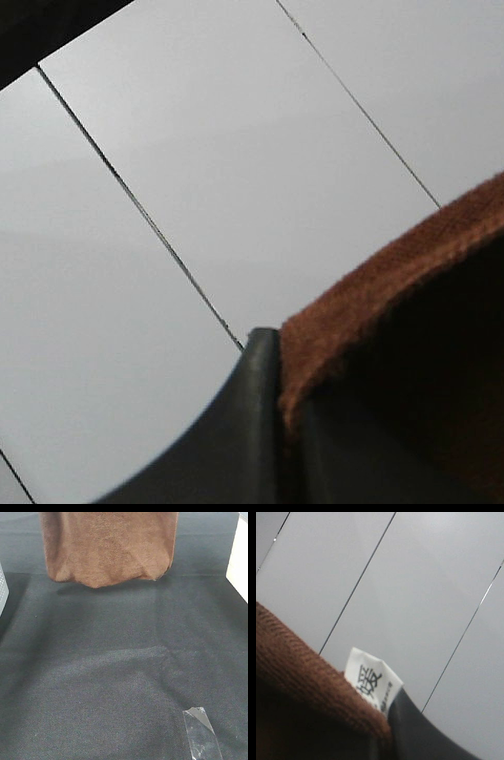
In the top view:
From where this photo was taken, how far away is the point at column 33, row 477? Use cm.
roughly 57.5 centimeters
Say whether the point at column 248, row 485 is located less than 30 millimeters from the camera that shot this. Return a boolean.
false
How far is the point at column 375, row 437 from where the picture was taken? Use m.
roughly 0.075 meters
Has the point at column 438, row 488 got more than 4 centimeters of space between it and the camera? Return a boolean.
true
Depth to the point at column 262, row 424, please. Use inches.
roughly 3.1 inches
